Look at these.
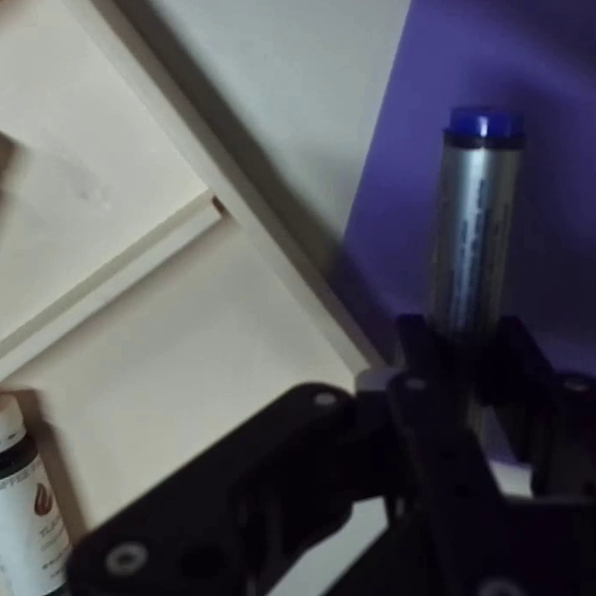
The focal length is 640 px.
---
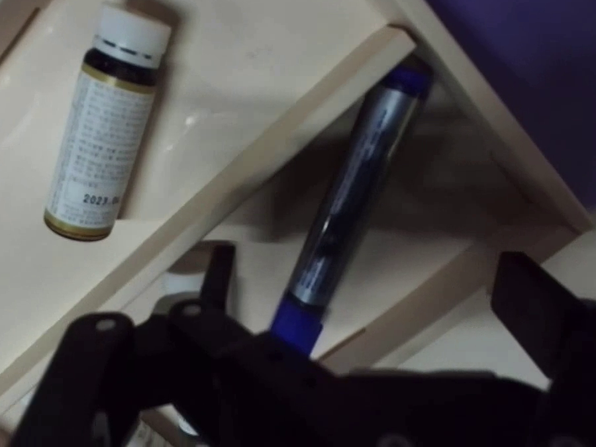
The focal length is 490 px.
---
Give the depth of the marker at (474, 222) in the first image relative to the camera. about 152 mm
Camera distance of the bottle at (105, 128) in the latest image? about 154 mm
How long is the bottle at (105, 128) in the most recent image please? about 77 mm
